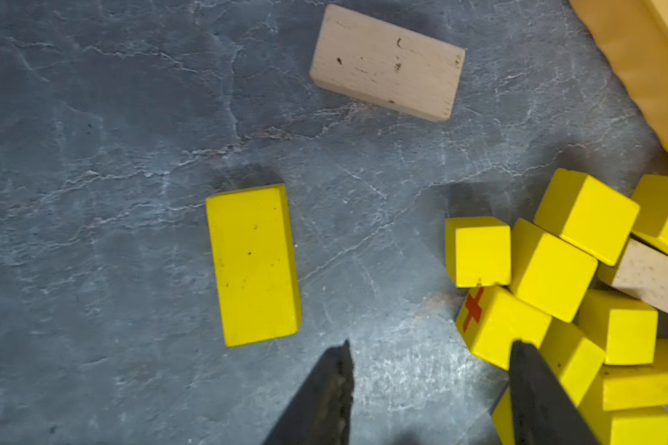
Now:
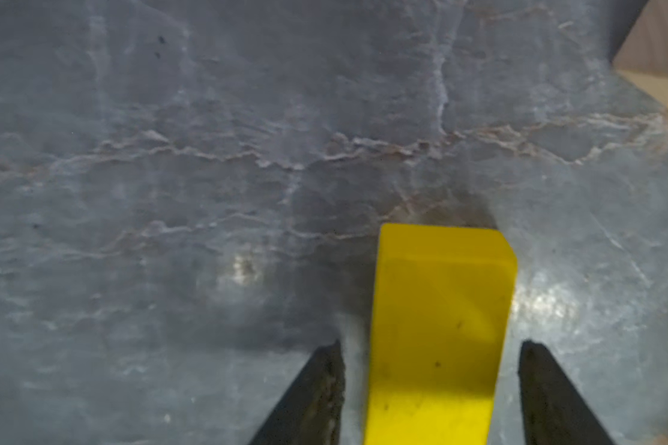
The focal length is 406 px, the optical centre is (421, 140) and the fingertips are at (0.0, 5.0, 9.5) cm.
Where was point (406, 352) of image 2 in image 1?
[230, 250]
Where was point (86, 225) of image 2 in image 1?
[61, 227]
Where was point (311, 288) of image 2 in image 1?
[186, 239]
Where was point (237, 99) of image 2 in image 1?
[130, 145]
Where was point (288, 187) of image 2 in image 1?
[163, 184]
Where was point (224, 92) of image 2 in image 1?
[122, 143]
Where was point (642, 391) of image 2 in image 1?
[409, 267]
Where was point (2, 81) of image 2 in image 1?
[16, 162]
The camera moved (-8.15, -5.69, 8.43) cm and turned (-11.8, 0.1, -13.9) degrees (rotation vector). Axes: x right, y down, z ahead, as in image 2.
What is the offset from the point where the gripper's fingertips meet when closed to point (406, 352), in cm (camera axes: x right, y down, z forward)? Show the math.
Match in image 1: (230, 250)
Lens distortion: small
With the camera's turn undone = (230, 250) rotated by (11.8, -0.1, 13.9) degrees = (223, 117)
Disparity in y = 117 - 352 = -235 px
Pixels from centre = 117 - 140 = -23 px
Depth = (focal length * move down - pixels from centre * move ahead) / disparity = (406 * (-5.69) - (-23) * 8.43) / (-235) = (-2310.14 - (-193.89)) / (-235) = -2116.25 / (-235) = 9.0 cm
Right of the camera ~ -0.4 cm
Down from the camera ~ 4.4 cm
From the fingertips = (right, down, depth) - fingertips = (-0.4, 4.4, 9.0) - (0.0, 5.0, 9.5) = (-0.4, -0.6, -0.5) cm
Between the fingers? yes
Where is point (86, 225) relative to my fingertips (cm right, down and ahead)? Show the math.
Match in image 1: (61, 227)
Lens distortion: small
With the camera's turn undone = (61, 227) rotated by (11.8, -0.1, 13.9) degrees = (60, 54)
Disparity in y = 54 - 225 = -171 px
Pixels from centre = 54 - 140 = -86 px
Depth = (focal length * move down - pixels from centre * move ahead) / disparity = (406 * (-5.69) - (-86) * 8.43) / (-171) = (-2310.14 - (-724.98)) / (-171) = -1585.16 / (-171) = 9.3 cm
Right of the camera ~ -7.8 cm
Down from the camera ~ 1.8 cm
From the fingertips = (right, down, depth) - fingertips = (-7.8, 1.8, 9.3) - (0.0, 5.0, 9.5) = (-7.8, -3.2, -0.2) cm
Between the fingers? no
